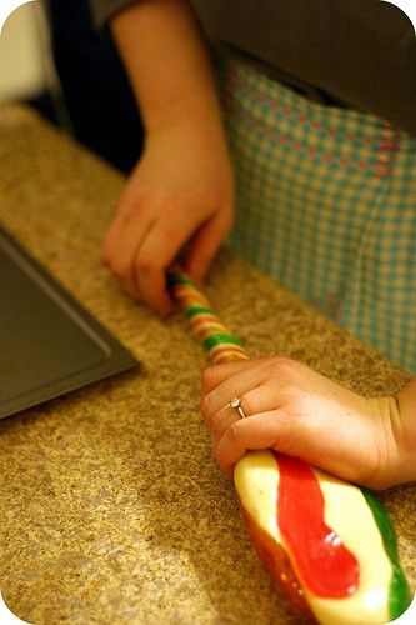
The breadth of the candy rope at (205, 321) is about 0.8 inches.
